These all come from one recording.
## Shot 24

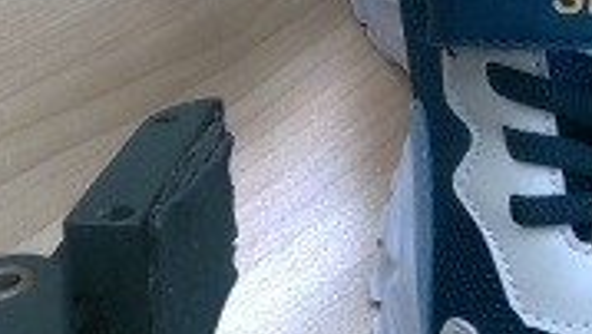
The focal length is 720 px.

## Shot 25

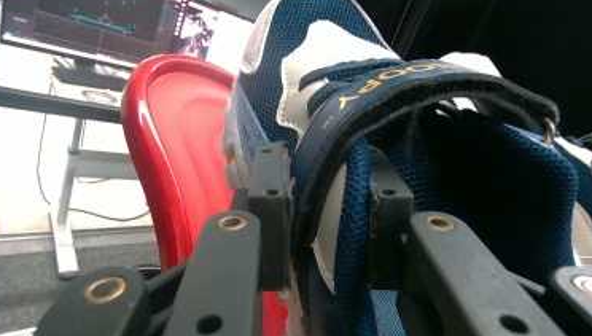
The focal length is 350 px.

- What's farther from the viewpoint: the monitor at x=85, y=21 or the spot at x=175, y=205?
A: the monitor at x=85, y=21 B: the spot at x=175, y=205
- A
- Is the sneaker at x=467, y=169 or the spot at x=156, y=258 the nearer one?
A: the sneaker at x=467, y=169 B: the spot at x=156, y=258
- A
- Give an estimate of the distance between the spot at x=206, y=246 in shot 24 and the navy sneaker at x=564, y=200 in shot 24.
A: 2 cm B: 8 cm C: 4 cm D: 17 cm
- B
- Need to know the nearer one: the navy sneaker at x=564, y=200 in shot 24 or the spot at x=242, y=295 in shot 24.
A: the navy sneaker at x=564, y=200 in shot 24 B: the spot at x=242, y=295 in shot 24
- A
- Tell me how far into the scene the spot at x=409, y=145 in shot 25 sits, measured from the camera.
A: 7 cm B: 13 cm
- B
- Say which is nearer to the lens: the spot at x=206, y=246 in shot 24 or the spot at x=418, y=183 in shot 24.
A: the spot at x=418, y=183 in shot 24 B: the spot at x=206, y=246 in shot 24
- B
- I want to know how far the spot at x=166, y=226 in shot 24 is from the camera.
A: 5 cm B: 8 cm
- B
